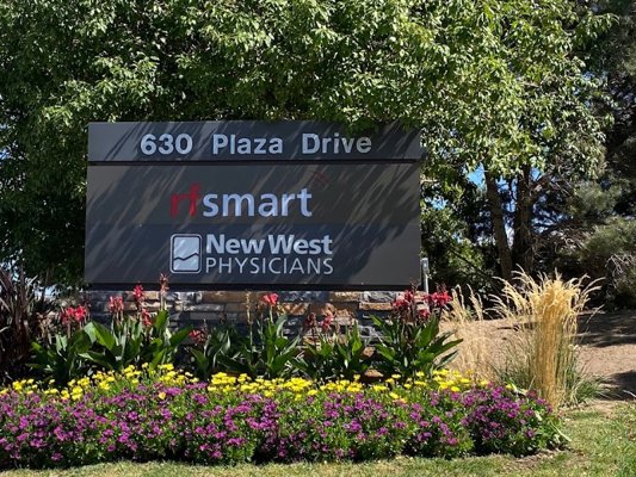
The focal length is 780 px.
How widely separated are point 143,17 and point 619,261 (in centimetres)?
1151

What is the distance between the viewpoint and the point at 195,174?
28.7 ft

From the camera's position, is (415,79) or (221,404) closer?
(221,404)

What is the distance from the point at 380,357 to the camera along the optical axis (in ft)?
25.0

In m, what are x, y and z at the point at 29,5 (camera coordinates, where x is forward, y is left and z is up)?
(10.68, 4.04, 3.27)

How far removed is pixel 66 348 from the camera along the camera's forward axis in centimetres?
725

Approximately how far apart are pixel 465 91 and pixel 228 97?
310 cm

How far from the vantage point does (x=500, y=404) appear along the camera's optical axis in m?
6.24

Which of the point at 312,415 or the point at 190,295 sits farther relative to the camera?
the point at 190,295

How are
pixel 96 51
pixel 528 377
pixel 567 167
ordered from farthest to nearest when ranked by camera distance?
pixel 567 167 → pixel 96 51 → pixel 528 377

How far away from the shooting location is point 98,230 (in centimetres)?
872

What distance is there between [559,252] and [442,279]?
3.03 metres

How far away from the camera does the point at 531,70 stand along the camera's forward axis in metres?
11.1

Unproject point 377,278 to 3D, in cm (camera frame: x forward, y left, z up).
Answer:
(855, -64, -43)

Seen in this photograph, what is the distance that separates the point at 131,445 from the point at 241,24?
5.61 metres

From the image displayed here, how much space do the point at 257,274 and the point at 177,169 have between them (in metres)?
1.50

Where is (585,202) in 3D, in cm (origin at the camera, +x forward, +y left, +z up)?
(1783, -589, 81)

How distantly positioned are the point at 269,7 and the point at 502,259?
34.6 ft

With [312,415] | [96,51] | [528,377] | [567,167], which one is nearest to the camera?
[312,415]

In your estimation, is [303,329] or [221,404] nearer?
[221,404]

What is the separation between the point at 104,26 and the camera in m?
10.4

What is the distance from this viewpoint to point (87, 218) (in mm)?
8774

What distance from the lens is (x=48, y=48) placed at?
428 inches
